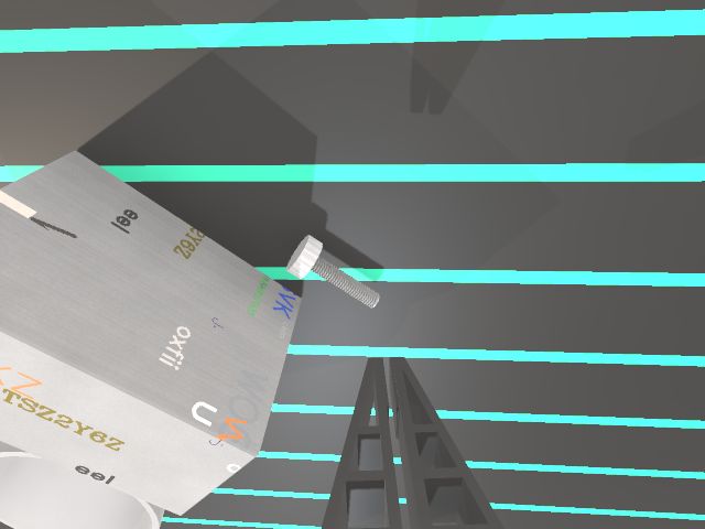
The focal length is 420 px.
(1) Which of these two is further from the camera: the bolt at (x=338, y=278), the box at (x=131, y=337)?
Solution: The bolt
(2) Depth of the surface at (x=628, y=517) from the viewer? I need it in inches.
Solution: 12.1in
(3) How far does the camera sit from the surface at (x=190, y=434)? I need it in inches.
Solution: 5.4in
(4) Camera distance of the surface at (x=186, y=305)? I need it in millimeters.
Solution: 162mm
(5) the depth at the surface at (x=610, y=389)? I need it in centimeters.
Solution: 23.5cm
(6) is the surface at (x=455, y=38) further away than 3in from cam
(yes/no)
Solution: Yes
